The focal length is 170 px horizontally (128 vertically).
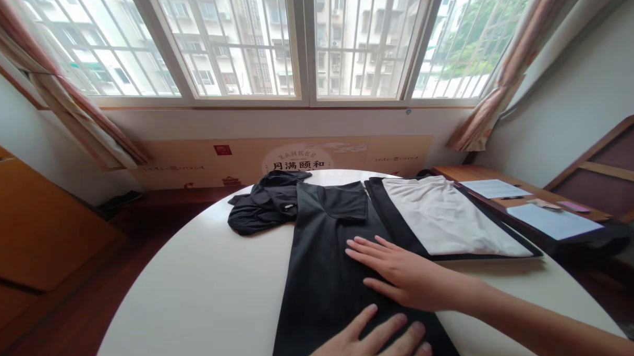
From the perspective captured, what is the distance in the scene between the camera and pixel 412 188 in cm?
49.6

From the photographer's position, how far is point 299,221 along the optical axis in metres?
0.411

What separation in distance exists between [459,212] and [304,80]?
1233mm

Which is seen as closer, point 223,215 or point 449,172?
point 223,215

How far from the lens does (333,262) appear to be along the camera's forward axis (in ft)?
1.031

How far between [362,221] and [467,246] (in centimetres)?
20.1

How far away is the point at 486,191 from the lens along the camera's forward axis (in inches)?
38.05

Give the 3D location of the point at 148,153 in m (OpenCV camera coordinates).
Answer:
(-1.149, -0.223, 1.193)

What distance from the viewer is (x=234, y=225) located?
0.418 metres

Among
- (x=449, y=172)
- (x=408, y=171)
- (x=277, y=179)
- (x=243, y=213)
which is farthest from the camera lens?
(x=408, y=171)

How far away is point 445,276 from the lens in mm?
221

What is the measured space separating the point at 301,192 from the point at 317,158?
0.914 meters

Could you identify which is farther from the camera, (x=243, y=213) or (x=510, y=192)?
(x=510, y=192)

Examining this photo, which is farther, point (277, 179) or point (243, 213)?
point (277, 179)

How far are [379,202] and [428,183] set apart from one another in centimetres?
19.0

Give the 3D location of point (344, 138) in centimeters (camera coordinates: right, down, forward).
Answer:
(22.6, -41.9, 132.0)

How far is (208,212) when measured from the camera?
483mm

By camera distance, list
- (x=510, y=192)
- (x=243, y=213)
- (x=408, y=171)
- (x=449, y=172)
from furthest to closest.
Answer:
(x=408, y=171)
(x=449, y=172)
(x=510, y=192)
(x=243, y=213)

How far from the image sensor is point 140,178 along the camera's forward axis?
4.461 feet

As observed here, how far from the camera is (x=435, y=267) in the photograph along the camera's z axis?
0.238m

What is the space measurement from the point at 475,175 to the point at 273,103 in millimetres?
1596

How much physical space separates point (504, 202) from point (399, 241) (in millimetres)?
995

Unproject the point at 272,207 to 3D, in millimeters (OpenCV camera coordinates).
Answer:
(-120, 104, 456)
